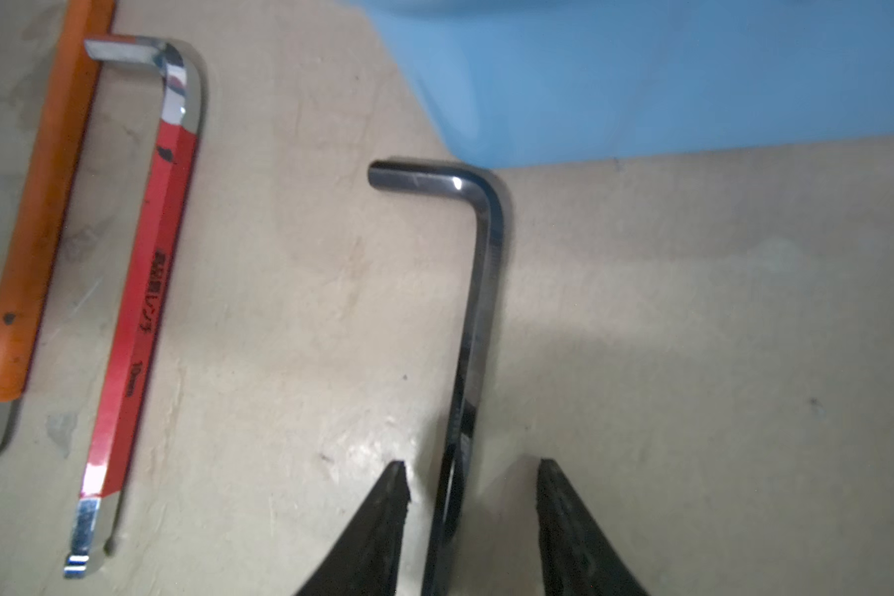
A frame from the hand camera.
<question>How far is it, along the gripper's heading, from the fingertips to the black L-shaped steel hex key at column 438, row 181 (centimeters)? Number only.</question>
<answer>4.6</answer>
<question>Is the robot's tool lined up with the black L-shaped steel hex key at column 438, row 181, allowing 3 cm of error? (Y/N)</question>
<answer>N</answer>
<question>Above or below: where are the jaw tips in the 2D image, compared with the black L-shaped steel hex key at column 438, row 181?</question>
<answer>below</answer>
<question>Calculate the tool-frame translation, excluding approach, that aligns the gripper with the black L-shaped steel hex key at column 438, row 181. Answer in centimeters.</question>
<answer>left by 0.9 and up by 7.0</answer>
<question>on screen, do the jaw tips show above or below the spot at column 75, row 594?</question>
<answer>above</answer>
